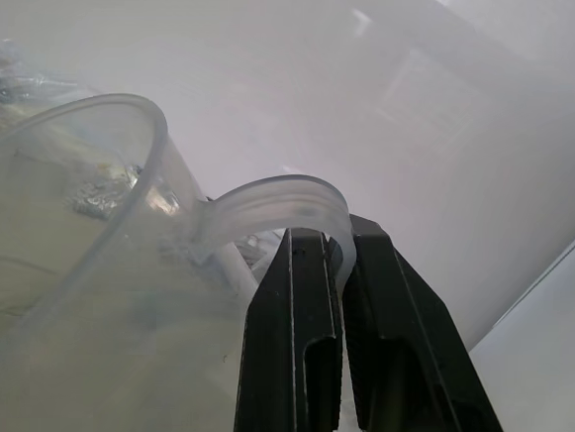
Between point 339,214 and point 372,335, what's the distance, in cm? 2.6
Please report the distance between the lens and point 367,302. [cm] 6.9
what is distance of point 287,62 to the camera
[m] 0.652
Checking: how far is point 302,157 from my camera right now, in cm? 70.4
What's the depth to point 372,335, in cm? 6.5
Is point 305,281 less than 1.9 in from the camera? no
